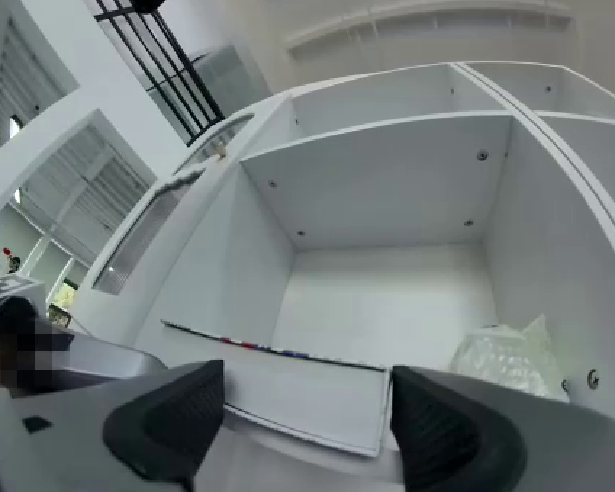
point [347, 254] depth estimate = 44.8 cm.
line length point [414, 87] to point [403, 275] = 42.8 cm.
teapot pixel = Not in the image.
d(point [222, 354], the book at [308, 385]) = 5.0 cm.
